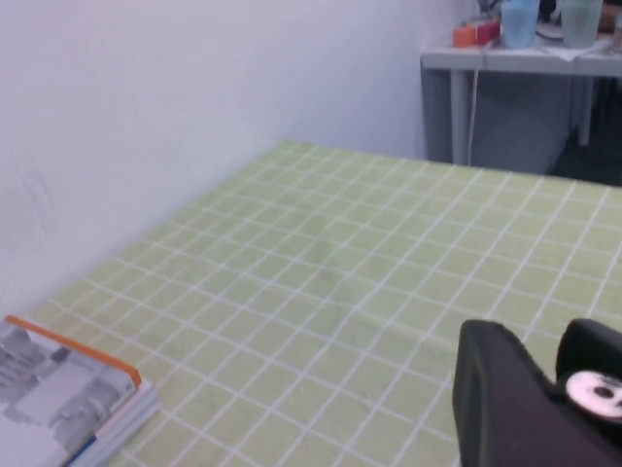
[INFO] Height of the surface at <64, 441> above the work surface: 0.06 m
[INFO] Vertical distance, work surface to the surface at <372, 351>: 0.00 m
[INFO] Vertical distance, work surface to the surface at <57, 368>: 0.06 m
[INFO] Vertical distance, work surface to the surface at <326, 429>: 0.00 m
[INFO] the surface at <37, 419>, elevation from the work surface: 0.06 m
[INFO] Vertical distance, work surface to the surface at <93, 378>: 0.06 m
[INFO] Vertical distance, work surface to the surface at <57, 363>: 0.06 m
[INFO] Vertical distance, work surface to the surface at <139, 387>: 0.04 m
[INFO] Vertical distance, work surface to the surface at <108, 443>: 0.02 m
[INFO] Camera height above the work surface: 0.40 m
